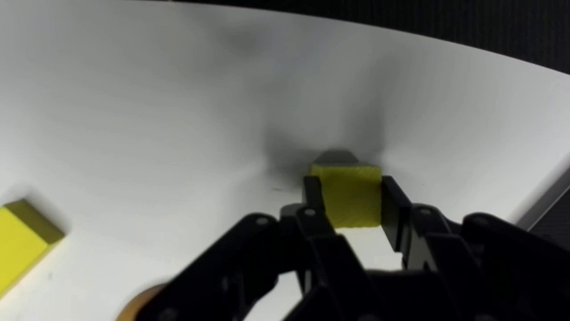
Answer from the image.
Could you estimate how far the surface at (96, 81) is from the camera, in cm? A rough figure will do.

17 centimetres

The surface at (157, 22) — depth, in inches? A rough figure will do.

7 inches

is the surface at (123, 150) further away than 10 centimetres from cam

Yes

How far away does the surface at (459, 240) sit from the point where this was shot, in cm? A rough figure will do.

10 centimetres

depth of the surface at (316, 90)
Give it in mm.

184 millimetres

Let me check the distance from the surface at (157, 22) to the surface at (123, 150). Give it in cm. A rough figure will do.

7 centimetres

